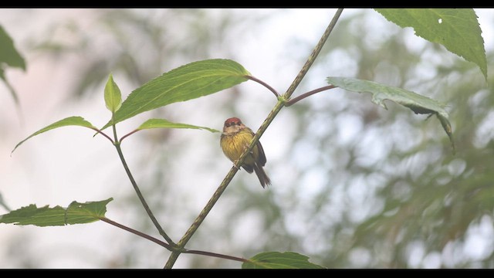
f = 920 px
Tell me the width of the green leaf at pixel (x=181, y=86) in the real world. [inches] Number only.
1.5
Please estimate the real-world length of the green leaf at pixel (x=181, y=86), taking its longest visible dimension. [inches] Number only.
7.0
what is distance of the green leaf at pixel (x=181, y=86) to the camera
[inches] Number only.
41.9
